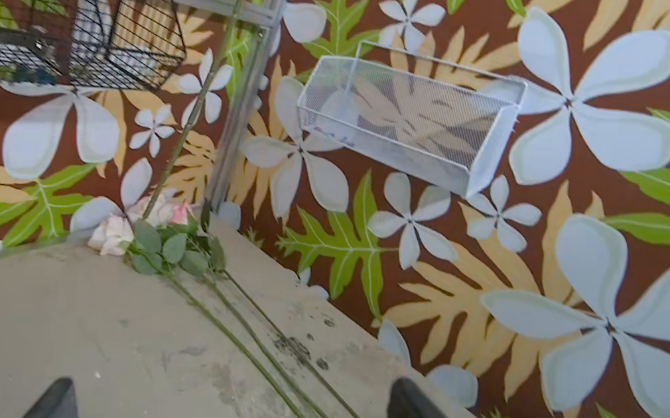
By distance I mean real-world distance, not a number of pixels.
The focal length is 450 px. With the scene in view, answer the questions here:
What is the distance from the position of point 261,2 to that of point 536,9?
444 millimetres

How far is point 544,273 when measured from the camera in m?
0.71

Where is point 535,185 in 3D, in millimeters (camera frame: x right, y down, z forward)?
(265, -36, 697)

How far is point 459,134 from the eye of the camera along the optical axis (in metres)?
0.73

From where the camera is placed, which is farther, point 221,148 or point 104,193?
point 221,148

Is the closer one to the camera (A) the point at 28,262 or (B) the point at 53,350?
(B) the point at 53,350

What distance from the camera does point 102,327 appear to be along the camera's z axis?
0.52 meters

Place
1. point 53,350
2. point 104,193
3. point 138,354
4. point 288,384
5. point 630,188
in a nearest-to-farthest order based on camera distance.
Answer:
point 53,350 < point 138,354 < point 288,384 < point 630,188 < point 104,193

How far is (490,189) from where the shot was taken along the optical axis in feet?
2.38

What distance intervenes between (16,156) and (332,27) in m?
0.56

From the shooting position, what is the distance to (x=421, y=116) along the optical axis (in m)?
0.75

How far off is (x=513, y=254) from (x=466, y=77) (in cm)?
24.8

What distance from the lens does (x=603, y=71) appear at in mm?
638

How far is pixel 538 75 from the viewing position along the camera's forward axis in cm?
66.8

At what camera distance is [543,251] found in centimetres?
70.9

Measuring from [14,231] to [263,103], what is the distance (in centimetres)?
50.7

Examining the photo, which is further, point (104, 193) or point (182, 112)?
point (182, 112)

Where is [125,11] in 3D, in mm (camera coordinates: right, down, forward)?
(-295, -262, 561)

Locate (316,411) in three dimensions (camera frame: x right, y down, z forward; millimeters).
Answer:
(-31, 229, 584)

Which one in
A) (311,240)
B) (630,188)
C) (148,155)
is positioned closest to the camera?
(630,188)

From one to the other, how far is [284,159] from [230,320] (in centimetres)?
34.4

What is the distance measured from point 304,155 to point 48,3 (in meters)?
0.51

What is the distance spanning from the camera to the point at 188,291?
25.83 inches
